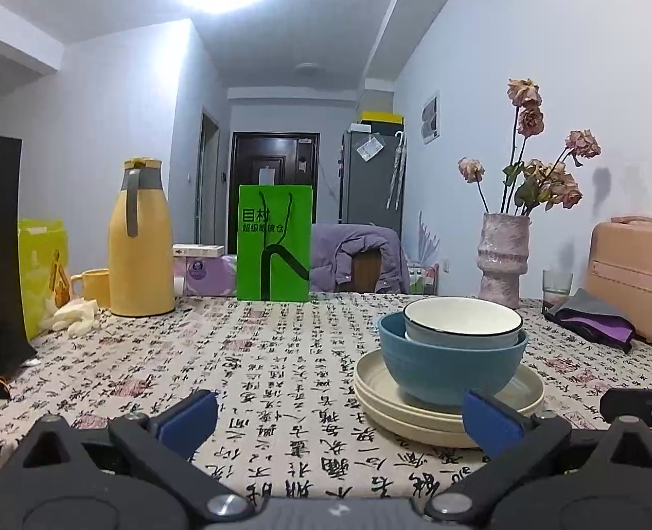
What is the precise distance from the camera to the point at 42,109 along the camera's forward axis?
2.740 meters

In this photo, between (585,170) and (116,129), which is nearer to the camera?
(585,170)

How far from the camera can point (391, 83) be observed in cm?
399.7

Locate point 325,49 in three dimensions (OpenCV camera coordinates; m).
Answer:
(-0.025, -2.290, 3.631)

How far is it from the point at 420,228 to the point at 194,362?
2663 millimetres

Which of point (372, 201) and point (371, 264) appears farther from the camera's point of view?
point (372, 201)

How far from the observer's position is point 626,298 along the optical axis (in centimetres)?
66.5

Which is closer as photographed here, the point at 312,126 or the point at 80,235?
the point at 80,235

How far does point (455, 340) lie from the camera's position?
0.305m

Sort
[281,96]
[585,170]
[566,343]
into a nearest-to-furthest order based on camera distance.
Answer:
[566,343], [585,170], [281,96]

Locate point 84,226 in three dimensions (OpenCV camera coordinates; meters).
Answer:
(-2.116, -0.378, 2.896)

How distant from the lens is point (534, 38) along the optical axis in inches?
47.48

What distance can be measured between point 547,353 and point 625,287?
1.083 feet

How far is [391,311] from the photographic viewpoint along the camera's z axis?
0.868 meters

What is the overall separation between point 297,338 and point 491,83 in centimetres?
172.6

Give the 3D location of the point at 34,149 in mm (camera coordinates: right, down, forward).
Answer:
(-2765, -1160, 2767)

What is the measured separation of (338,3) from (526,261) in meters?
2.817

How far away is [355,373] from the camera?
0.369 metres

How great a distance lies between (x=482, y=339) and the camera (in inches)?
11.75

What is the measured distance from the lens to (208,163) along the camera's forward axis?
172.70 inches

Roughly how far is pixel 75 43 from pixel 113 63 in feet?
2.031

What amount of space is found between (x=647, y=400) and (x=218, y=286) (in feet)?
3.016

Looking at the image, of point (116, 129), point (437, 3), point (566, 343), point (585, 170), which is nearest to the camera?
point (566, 343)
